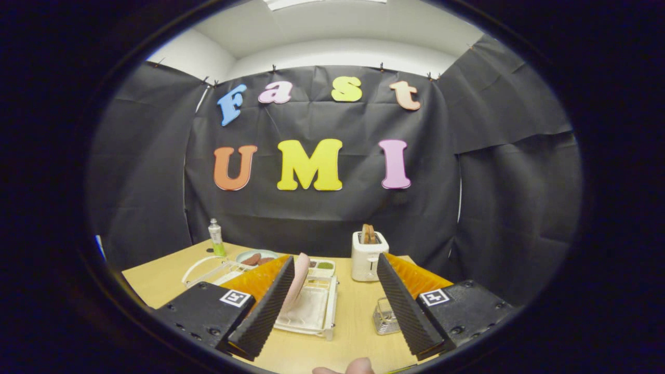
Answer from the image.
[INFO] the white toaster distance from lens: 50.4 cm
[INFO] the small bottle compared to pixel (231, 90), nearer: The small bottle
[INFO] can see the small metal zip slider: False
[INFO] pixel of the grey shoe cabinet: Not found
